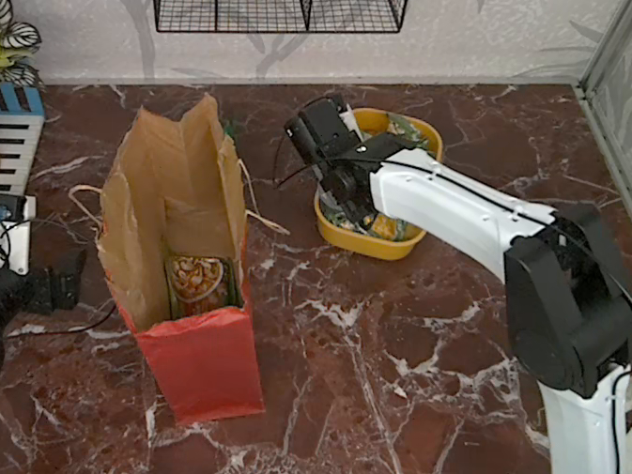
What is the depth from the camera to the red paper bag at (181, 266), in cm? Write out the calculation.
Edge pixels: (166, 112), (196, 420)
Actual size ≈ 37.5 cm
Size in the image = √((196 − 166)² + (420 − 112)²) = 309 px
Focal length ≈ 690 px
Depth = focal length × actual size / size in the image = 690 × 37.5 / 309 = 83.7 cm
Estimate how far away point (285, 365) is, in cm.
91.2
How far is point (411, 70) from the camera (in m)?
1.272
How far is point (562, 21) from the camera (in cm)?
119.1
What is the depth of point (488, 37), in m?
1.220
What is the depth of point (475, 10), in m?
1.173
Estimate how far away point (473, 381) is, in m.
0.896
